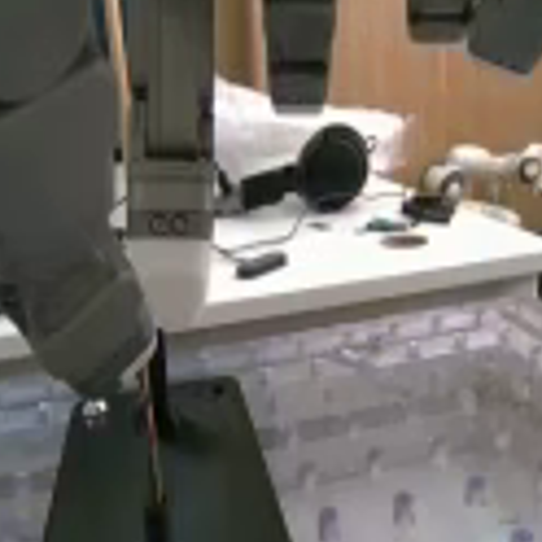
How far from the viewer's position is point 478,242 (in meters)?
0.718

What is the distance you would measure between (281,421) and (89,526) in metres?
0.089

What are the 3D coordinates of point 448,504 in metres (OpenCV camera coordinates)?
(0.055, 0.055, 0.188)

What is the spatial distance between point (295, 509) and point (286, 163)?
867 millimetres

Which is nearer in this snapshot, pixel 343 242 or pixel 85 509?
pixel 85 509

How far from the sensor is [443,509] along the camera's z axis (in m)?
0.186

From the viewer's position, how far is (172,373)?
0.948ft

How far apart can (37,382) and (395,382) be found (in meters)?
0.170

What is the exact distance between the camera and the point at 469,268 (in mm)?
653

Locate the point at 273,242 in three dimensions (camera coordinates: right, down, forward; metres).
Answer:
(0.002, -0.028, 0.781)

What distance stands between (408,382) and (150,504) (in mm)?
144

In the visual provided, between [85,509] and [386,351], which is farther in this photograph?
[386,351]

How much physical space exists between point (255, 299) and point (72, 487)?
41.7cm

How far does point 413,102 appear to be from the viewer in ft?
8.529

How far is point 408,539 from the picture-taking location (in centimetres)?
17.5

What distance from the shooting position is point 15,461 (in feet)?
0.752

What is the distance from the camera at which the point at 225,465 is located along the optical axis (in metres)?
0.197

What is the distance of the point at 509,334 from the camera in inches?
11.87

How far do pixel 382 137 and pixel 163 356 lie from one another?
883 millimetres

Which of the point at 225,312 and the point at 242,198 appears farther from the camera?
the point at 242,198

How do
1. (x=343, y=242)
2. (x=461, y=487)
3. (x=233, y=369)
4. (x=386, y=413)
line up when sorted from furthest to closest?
(x=343, y=242), (x=233, y=369), (x=386, y=413), (x=461, y=487)

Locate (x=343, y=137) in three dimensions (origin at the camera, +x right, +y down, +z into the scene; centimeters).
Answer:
(10.9, -15.3, 91.5)

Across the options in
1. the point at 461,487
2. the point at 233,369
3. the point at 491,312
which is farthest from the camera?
the point at 491,312
